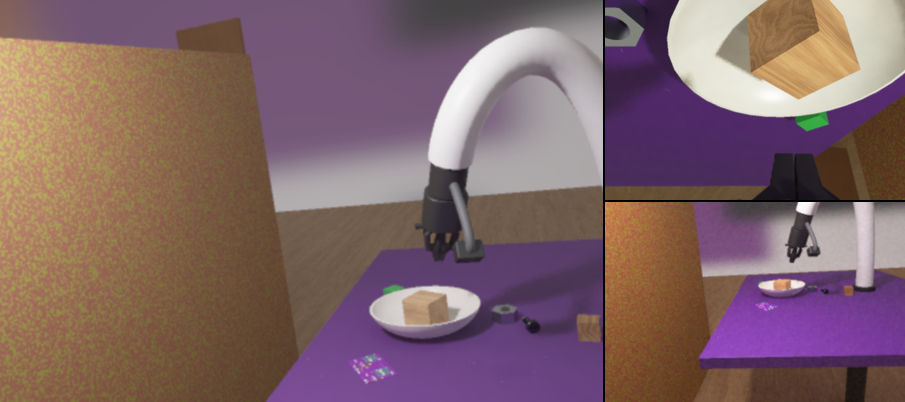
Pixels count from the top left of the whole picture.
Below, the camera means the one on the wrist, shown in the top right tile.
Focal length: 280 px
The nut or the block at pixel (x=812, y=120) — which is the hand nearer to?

the nut

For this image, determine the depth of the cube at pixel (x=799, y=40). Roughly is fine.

18 cm

